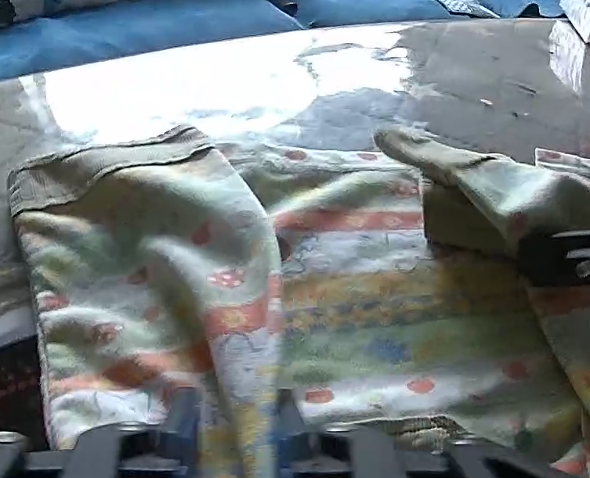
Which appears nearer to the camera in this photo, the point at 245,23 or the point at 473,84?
the point at 473,84

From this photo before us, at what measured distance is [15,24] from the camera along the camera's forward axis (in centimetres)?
125.6

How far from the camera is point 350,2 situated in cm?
138.1

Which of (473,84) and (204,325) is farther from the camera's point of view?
(473,84)

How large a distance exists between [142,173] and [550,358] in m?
0.178

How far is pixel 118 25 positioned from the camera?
122.7 cm

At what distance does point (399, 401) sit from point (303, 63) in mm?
249

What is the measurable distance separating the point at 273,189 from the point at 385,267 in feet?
0.221

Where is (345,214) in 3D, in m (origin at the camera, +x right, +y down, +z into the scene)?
(0.022, -0.010, 0.248)

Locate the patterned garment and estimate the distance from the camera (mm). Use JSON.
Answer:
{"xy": [387, 305], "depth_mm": 213}

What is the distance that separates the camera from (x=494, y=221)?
0.203m

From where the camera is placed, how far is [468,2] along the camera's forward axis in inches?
56.88

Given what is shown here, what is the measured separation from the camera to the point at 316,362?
195 mm

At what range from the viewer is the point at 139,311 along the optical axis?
208 mm

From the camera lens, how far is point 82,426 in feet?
0.555

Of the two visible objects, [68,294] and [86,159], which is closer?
[68,294]

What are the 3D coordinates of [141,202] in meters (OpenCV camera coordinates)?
(-0.062, -0.015, 0.232)

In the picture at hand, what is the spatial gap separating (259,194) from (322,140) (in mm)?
59
